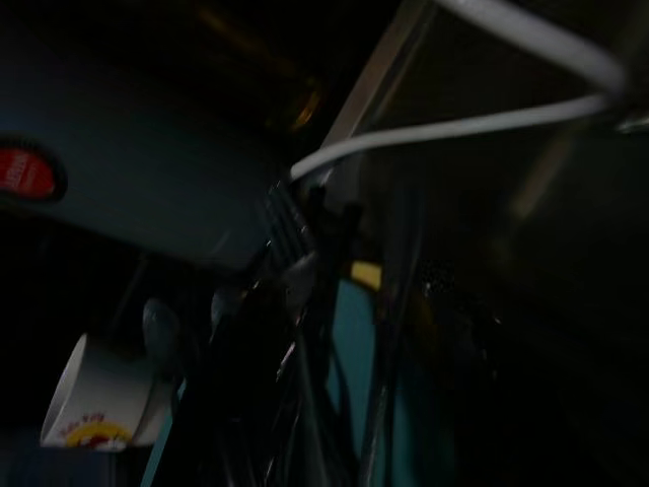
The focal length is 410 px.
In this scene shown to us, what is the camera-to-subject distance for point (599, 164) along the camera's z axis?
35.8 centimetres

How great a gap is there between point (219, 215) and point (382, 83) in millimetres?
165

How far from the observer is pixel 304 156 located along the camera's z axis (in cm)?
34.4

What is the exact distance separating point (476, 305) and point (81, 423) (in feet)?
1.059

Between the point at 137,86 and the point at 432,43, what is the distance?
0.222 metres

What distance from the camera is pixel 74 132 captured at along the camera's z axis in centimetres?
23.6

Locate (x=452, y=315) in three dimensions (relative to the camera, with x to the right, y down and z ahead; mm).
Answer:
(25, 15, 80)

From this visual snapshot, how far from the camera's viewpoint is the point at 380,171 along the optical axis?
1.043ft

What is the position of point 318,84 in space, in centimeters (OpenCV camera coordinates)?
(-0.5, -13.1, 35.4)

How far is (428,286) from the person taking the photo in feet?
0.285

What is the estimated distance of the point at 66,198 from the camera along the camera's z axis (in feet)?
0.829

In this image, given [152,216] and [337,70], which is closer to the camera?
[152,216]

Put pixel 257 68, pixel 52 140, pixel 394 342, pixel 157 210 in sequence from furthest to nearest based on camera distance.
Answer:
1. pixel 257 68
2. pixel 157 210
3. pixel 52 140
4. pixel 394 342

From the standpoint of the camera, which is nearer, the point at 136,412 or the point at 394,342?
the point at 394,342

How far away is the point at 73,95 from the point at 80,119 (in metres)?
0.013

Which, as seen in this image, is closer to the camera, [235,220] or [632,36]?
[235,220]

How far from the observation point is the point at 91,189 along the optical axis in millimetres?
253

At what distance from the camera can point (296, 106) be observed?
13.90 inches

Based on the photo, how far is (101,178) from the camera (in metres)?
0.251

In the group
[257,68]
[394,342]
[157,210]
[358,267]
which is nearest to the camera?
[394,342]

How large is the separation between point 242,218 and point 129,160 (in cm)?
8.4

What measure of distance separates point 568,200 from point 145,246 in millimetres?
360

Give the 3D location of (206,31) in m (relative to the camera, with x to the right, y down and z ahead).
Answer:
(-0.088, -0.152, 0.304)
